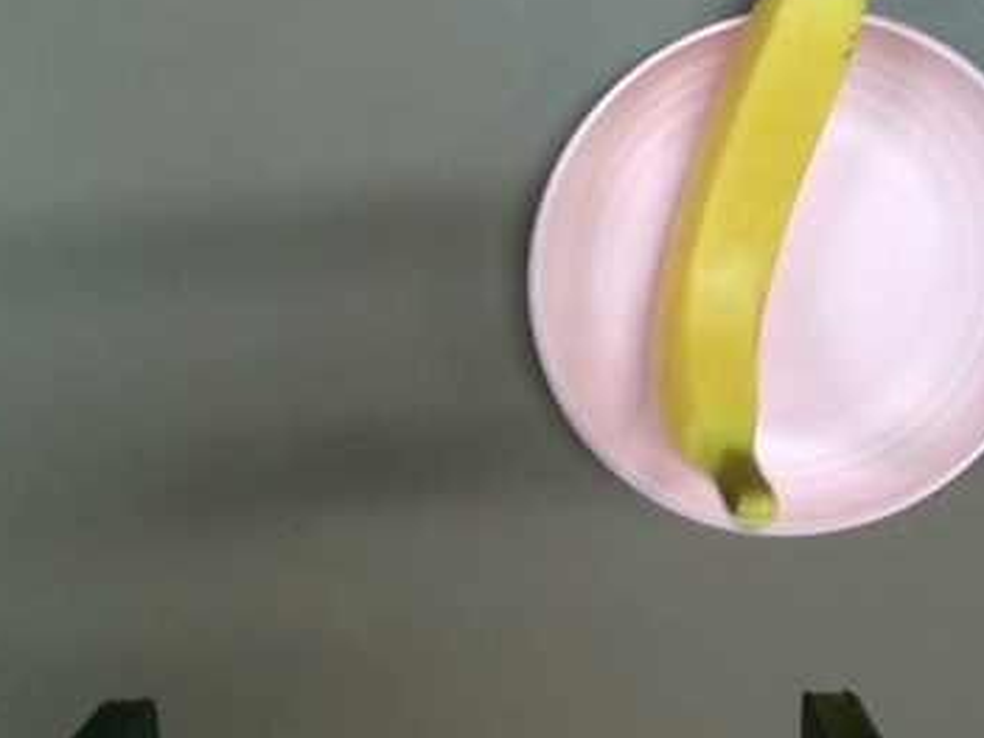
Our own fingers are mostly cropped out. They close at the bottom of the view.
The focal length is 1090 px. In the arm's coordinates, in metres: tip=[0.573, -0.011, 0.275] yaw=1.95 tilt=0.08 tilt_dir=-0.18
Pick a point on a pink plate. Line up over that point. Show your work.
Pink plate: at (912, 315)
Spot straight below the gripper: (544, 356)
Gap right in the picture ≈ 0.142 m
Gap up in the picture ≈ 0.013 m
Picture right, in the arm's axes = (cos(yaw), sin(yaw)) = (cos(1.95), sin(1.95)) = (-0.370, 0.929)
Picture up, in the arm's axes = (-sin(yaw), cos(yaw)) = (-0.929, -0.370)
Move = gap right × picture right + gap up × picture up = 0.142 × (-0.370, 0.929) + 0.013 × (-0.929, -0.370) = (-0.065, 0.127) m
Goal = tip + move = (0.573, -0.011) + (-0.065, 0.127) = (0.508, 0.116) m
Length of the move = √((-0.065)² + 0.127²) = 0.143 m
Lined up already (within 0.02 m)? 0.143 ≥ 0.02, so no
